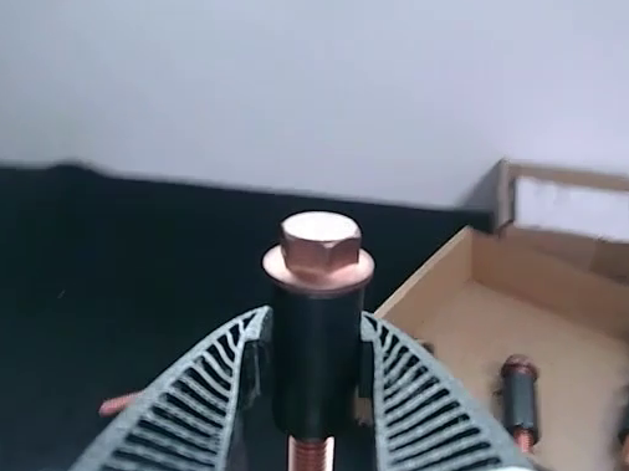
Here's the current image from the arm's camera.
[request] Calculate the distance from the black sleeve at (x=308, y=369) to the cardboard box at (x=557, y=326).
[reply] 0.289 m
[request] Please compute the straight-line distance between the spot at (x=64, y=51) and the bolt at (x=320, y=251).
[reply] 0.455 m
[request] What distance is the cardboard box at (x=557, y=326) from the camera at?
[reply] 0.360 m
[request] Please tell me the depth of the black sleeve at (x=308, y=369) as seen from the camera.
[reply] 0.120 m
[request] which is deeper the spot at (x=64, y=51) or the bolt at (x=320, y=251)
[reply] The spot at (x=64, y=51)
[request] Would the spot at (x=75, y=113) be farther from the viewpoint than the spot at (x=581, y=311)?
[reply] Yes
